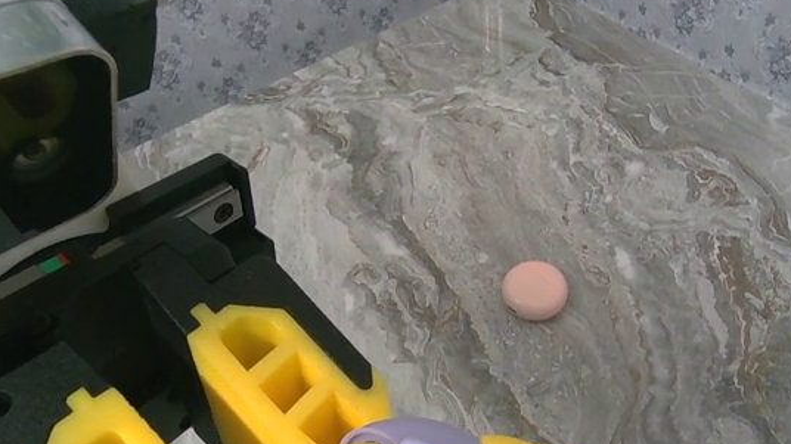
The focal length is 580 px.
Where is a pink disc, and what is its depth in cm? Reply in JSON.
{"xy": [534, 292], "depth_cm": 43.3}
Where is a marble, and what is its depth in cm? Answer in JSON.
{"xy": [505, 130], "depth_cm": 57.9}
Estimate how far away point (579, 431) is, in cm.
38.4
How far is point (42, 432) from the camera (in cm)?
9.8
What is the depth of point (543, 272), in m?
0.44
